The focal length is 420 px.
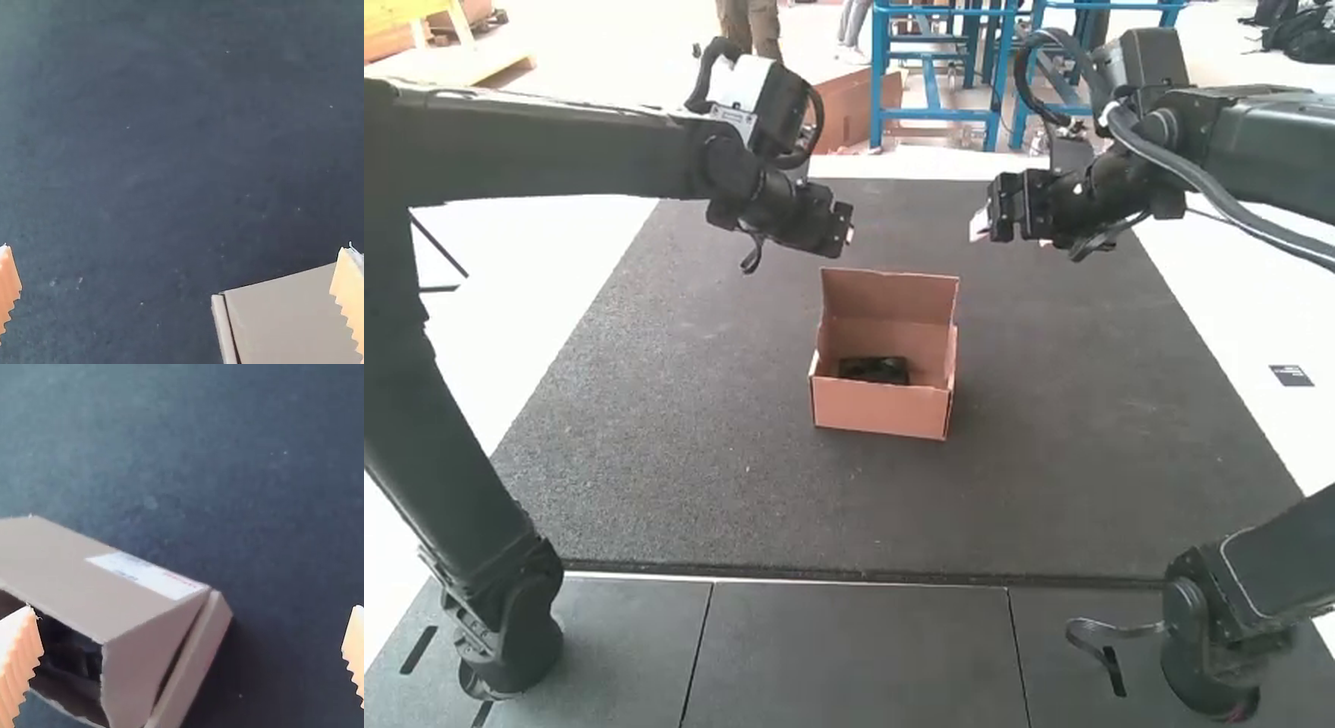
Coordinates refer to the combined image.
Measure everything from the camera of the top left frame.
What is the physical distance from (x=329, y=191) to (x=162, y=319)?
0.183 meters

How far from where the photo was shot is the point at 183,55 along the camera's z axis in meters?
0.437

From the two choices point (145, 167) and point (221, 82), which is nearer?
point (145, 167)

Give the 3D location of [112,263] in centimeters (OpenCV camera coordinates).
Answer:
(-5.8, 6.8, 34.0)

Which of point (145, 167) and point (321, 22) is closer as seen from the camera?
point (145, 167)

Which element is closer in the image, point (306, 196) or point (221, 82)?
point (306, 196)

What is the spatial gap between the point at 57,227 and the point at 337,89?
312 mm

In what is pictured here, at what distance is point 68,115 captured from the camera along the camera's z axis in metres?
0.412

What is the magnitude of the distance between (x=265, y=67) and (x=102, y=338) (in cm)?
31.2

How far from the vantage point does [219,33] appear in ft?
1.477

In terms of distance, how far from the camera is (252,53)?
43.3 centimetres

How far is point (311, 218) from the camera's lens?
34.5 centimetres

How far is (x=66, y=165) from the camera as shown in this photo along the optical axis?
0.385 metres

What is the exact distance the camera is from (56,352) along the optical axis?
1.010 feet

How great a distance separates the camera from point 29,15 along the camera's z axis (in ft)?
1.639

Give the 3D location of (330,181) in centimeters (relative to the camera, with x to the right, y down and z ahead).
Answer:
(13.4, -0.1, 35.9)

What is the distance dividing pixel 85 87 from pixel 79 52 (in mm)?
58
